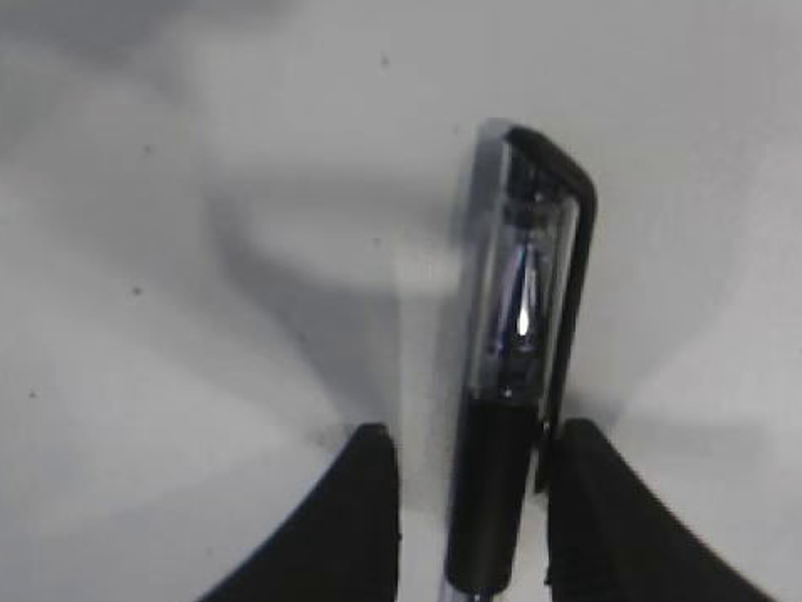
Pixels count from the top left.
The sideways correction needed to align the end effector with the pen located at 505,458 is 0.5cm to the right.
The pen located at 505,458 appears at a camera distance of 11.7cm.
